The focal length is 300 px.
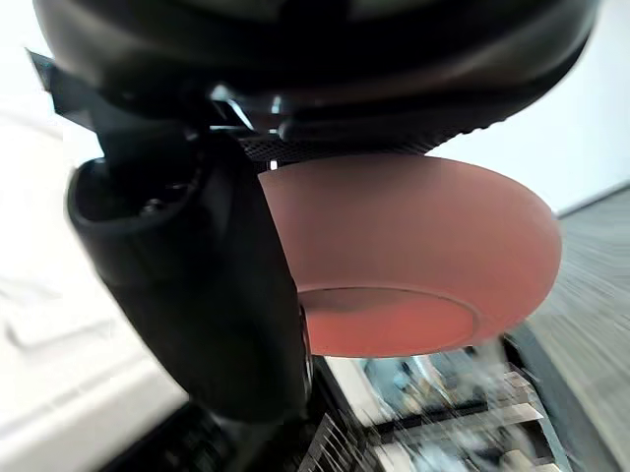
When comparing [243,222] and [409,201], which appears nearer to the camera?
[243,222]

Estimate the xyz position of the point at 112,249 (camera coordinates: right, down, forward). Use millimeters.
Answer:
(-29, 1, 42)

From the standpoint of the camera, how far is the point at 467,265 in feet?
0.25

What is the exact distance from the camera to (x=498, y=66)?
45 mm

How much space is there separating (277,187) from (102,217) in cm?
4.2

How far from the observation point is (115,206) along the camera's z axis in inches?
1.83

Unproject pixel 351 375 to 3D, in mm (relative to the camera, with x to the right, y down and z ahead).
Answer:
(70, 295, 651)

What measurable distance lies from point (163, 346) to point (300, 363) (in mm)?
31

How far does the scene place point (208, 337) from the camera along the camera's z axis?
0.05m

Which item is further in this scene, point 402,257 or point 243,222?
point 402,257

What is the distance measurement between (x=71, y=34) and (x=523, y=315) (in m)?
0.13

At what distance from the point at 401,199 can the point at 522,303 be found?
2.11 inches

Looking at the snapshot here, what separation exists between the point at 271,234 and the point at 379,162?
0.04 metres

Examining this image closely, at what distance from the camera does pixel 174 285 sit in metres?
0.05

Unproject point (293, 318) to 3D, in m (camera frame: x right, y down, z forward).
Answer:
(-0.006, 0.017, 0.066)

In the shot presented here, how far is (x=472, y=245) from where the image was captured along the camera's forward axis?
0.08m

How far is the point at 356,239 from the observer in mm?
73

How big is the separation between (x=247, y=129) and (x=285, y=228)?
2.7cm

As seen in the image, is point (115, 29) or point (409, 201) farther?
point (409, 201)

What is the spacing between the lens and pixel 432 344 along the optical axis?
0.470 feet

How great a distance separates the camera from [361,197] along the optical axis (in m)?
0.07
